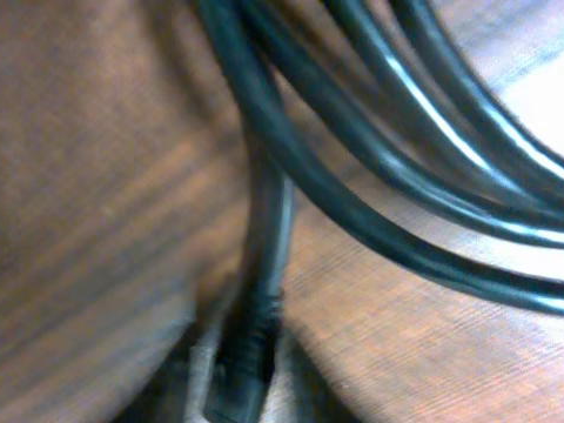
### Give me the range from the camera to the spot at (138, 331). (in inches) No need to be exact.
4

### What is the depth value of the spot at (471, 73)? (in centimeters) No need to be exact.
7

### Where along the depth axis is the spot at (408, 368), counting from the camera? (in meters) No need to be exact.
0.10

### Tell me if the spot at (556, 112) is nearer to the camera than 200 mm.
yep

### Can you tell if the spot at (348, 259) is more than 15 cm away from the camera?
nope

